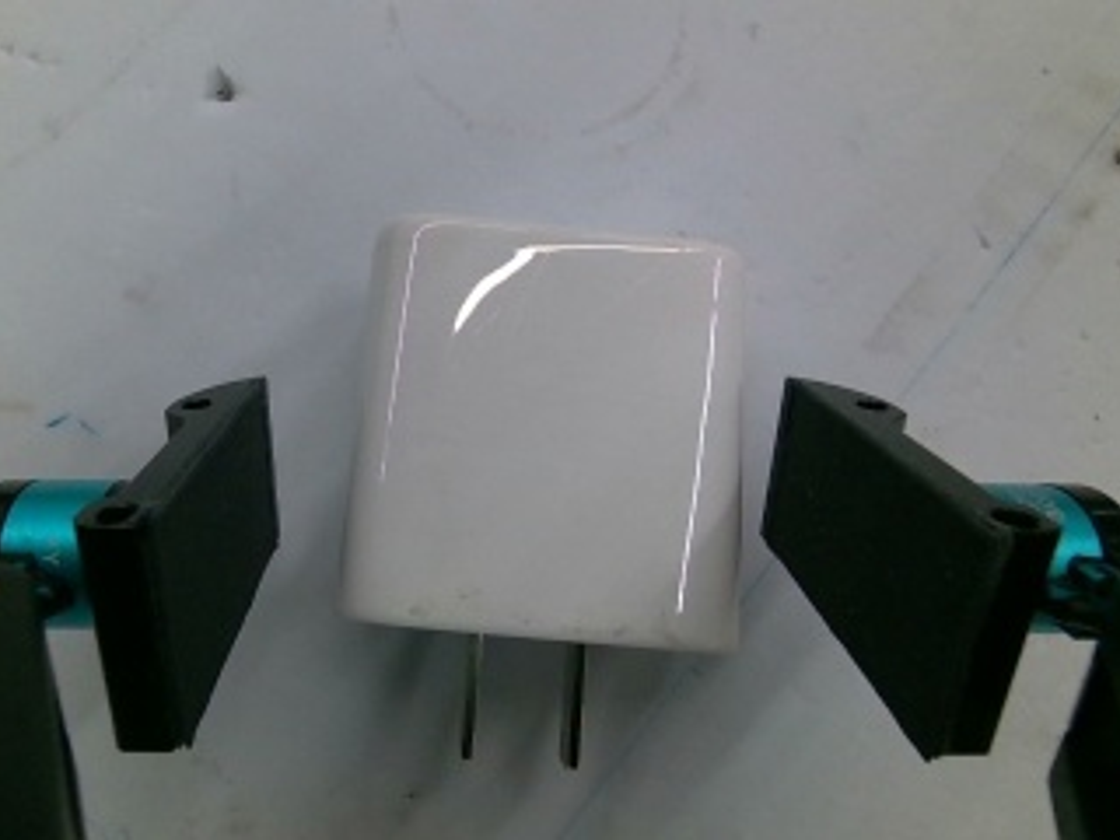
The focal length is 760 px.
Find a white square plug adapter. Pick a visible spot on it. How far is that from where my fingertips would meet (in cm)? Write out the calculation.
Where the fingertips would meet: pixel (520, 470), depth: about 11.4 cm
White square plug adapter: pixel (544, 509), depth: about 8.8 cm
Ahead = object depth - fingertip depth = 8.8 - 11.4 = -2.6 cm
Right of the fingertips: about 0.1 cm
Down from the fingertips: about 0.3 cm
Distance = sqrt(ahead^2 + right^2 + down^2) = sqrt((-2.6)^2 + 0.1^2 + 0.3^2) = 2.6 cm
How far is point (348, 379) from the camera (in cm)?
11.4
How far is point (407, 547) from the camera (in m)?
0.087
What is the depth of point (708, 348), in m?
0.091
